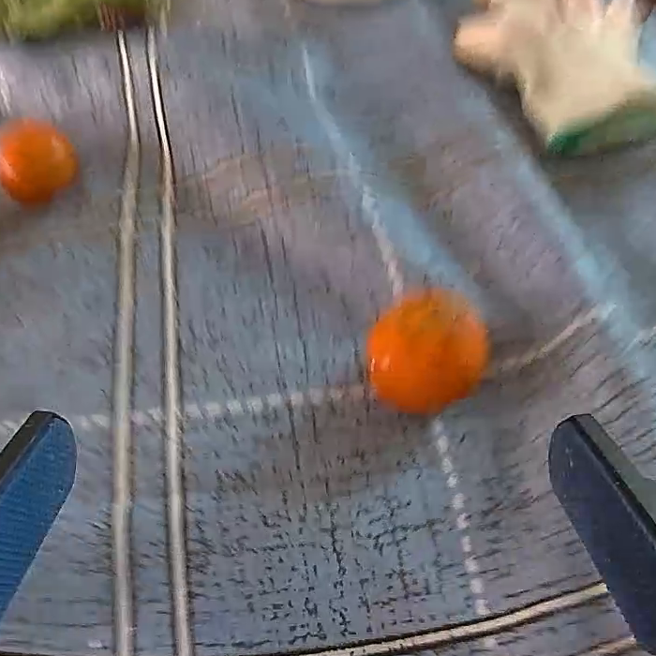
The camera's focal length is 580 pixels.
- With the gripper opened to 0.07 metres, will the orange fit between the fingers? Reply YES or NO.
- YES
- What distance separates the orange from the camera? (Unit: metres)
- About 0.135 metres
